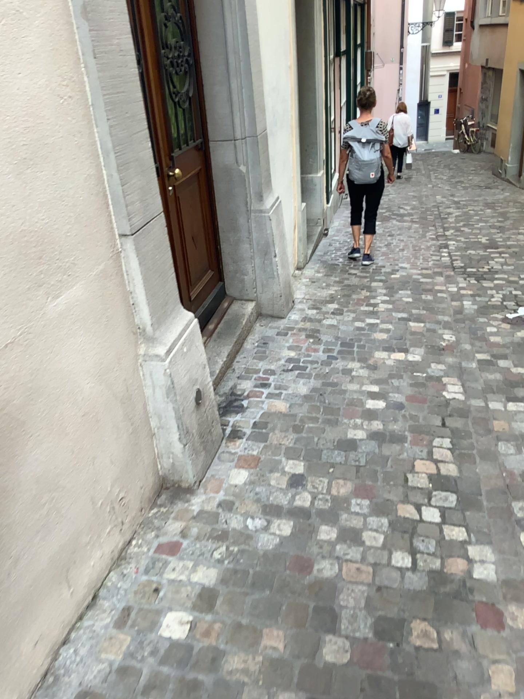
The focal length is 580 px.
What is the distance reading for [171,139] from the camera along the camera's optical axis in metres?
3.36

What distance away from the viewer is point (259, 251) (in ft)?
13.3

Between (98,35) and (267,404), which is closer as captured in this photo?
(98,35)

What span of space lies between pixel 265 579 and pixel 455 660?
634mm

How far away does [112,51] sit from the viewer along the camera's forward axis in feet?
6.08

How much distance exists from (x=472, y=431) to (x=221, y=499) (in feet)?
4.20

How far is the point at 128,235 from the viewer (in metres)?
2.03

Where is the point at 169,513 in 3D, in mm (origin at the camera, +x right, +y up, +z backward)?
(-364, -681, -2297)

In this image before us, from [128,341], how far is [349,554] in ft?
3.65

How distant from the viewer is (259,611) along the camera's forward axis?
6.02ft

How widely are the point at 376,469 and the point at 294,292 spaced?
2.44 metres

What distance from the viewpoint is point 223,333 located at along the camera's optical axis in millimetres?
3730

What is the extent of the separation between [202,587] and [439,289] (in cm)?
359

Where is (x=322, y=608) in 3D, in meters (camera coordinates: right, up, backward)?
(0.20, -0.85, -1.84)

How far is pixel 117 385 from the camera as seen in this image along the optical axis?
2059mm

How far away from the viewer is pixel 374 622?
1.79 m

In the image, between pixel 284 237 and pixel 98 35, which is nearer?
pixel 98 35

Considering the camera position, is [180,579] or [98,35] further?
[180,579]

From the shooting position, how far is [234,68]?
139 inches

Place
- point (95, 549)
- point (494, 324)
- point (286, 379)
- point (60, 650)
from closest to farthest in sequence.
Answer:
point (60, 650) < point (95, 549) < point (286, 379) < point (494, 324)

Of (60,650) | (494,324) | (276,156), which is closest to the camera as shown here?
(60,650)

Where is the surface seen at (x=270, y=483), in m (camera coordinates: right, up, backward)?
(0.04, -0.60, -2.46)

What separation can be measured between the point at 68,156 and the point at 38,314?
48cm
